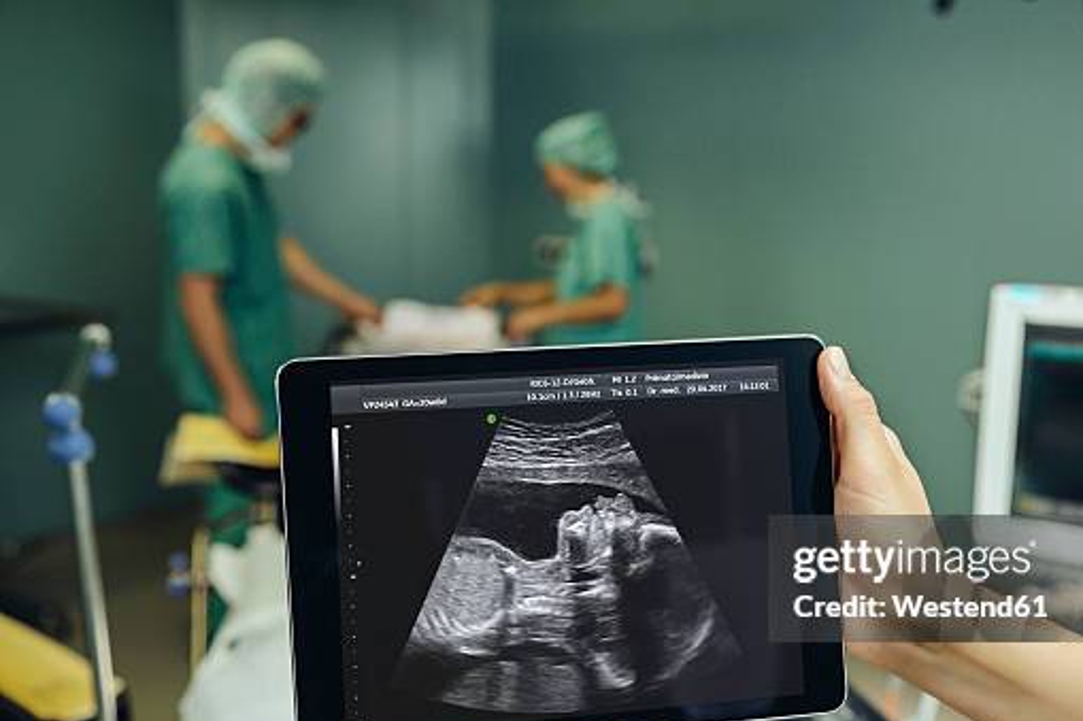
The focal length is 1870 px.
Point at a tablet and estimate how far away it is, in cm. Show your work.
Location: (545, 541)
Edges: (290, 575), (830, 502)
Apparent size = √((830 − 290)² + (575 − 502)²) = 545 px
Real size ≈ 24.0 cm
Distance = focal length × real size ÷ apparent size = 1870 × 24.0 ÷ 545 = 82.3 cm
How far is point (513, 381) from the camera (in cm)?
82.3
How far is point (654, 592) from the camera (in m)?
0.832
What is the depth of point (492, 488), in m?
0.821
